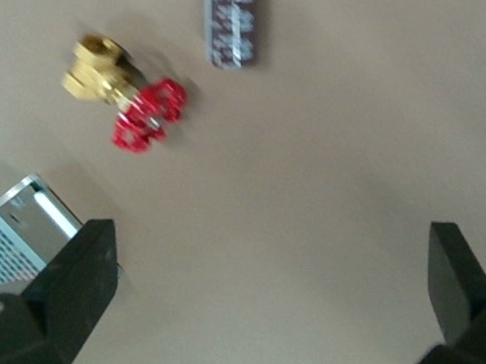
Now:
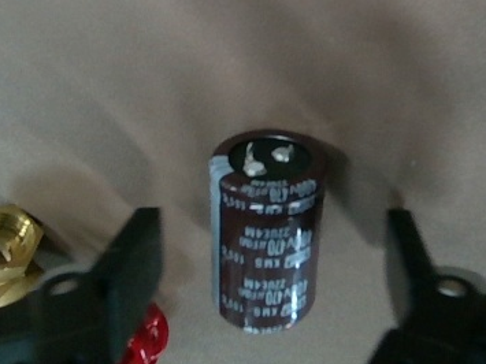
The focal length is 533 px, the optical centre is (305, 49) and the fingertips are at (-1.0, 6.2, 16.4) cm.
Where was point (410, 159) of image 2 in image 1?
out of view
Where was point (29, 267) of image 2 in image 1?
[117, 62]
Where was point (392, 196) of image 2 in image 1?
[293, 9]
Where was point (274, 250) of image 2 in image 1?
[234, 20]
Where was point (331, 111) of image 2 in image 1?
out of view
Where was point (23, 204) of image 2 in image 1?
[110, 35]
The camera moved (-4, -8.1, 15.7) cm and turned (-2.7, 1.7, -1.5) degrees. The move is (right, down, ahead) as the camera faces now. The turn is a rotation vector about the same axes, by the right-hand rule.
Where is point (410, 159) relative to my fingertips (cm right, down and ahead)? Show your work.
In image 1: out of view, so can't triangulate
Depth by eye ≈ 14.7 cm
Right of the camera = (x - centre x) * depth / focal length = (410 - 305) * 14.7 / 533 = 2.9 cm
Down from the camera = (y - centre y) * depth / focal length = (159 - 49) * 14.7 / 533 = 3.0 cm
From the fingertips = (right, down, depth) - fingertips = (2.9, 3.0, 14.7) - (-1.0, 6.2, 16.4) = (3.9, -3.2, -1.7) cm
If I closed now, would that point be between the fingertips? no
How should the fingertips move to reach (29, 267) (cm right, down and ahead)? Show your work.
In image 1: (117, 62)
Lens distortion: small
With the camera's turn undone = (117, 62) rotated by (2.7, -1.7, 1.5) degrees = (99, 32)
Shift in y = 32 - 267 = -235 px
Pixels from centre = 32 - 49 = -17 px
Depth = (focal length * move down - pixels from centre * move ahead) / shift = (533 * (-8.1) - (-17) * 15.7) / (-235) = (-4317.3 - (-266.9)) / (-235) = -4050.4 / (-235) = 17.2 cm
Right of the camera = (x - centre x) * depth / focal length = (29 - 305) * 17.2 / 533 = -8.9 cm
Down from the camera = (y - centre y) * depth / focal length = (267 - 49) * 17.2 / 533 = 7.0 cm
From the fingertips = (right, down, depth) - fingertips = (-8.9, 7.0, 17.2) - (-1.0, 6.2, 16.4) = (-7.9, 0.8, 0.8) cm
If I closed now, would that point be between the fingertips? no
